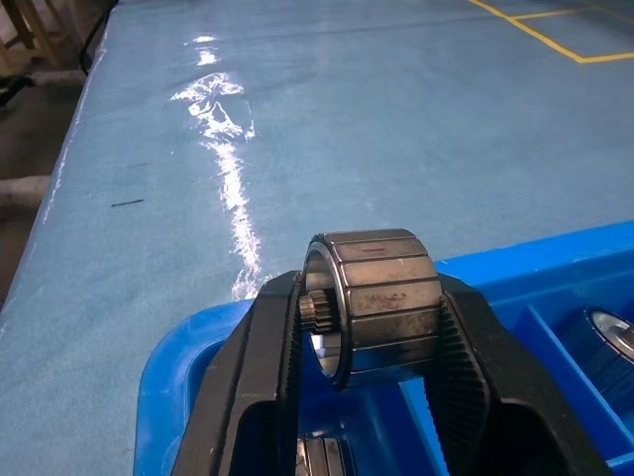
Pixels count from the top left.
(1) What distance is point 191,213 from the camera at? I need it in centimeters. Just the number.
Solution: 23.8
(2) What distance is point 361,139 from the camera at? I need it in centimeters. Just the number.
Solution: 28.9
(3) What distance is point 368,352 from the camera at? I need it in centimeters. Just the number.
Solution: 7.6
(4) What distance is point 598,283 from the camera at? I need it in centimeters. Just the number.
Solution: 14.0
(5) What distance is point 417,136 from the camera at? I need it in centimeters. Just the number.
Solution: 29.1
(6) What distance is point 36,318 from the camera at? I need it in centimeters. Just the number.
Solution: 19.3
